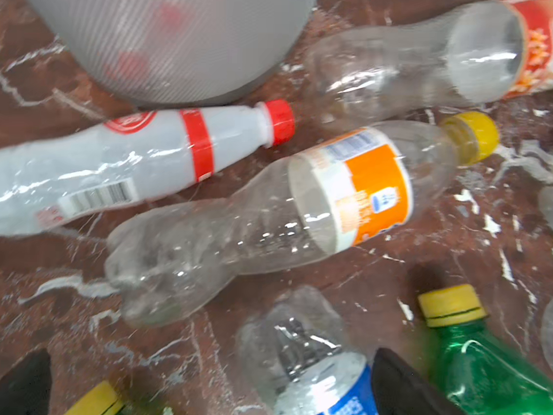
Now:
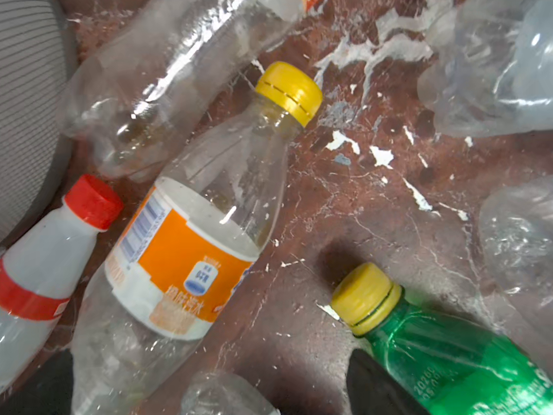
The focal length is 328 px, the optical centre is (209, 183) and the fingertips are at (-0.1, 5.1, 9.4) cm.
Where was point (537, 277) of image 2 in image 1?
out of view
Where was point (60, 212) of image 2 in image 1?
[253, 109]
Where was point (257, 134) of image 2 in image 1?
[445, 145]
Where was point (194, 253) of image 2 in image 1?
[390, 180]
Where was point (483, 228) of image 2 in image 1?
[549, 312]
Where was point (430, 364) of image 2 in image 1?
[494, 369]
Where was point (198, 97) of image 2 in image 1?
[401, 102]
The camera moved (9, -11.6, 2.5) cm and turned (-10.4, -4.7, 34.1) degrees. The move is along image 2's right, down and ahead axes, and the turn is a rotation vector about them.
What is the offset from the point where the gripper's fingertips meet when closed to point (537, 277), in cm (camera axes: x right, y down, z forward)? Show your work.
In image 1: out of view, so can't triangulate
Estimated depth ≈ 13.5 cm
Right of the camera ≈ 13.6 cm
Down from the camera ≈ 3.6 cm
Offset = (right, down, depth) − fingertips = (13.6, 3.6, 13.5) − (-0.1, 5.1, 9.4) = (13.7, -1.5, 4.1) cm
Would the fingertips close on that exact spot? no
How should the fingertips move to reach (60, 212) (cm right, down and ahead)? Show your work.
In image 1: (253, 109)
Lens distortion: small
Corrected for the turn = (253, 109) rotated by (10.4, 4.7, -34.1) degrees = (212, 24)
Disparity in y = 24 − 212 = -188 px
Pixels from centre = 24 − 183 = -159 px
Depth = (focal length × move down − pixels from centre × move ahead) ÷ disparity = (328 × (-11.6) − (-159) × 2.5) ÷ (-188) = (-3804.8 − (-397.5)) ÷ (-188) = -3407.3 ÷ (-188) = 18.1 cm
Right of the camera = (x − centre x) × depth ÷ focal length = (60 − 209) × 18.1 ÷ 328 = -8.2 cm
Down from the camera = (y − centre y) × depth ÷ focal length = (212 − 183) × 18.1 ÷ 328 = 1.6 cm
Offset = (right, down, depth) − fingertips = (-8.2, 1.6, 18.1) − (-0.1, 5.1, 9.4) = (-8.1, -3.5, 8.7) cm
Would the fingertips close on that exact spot? no
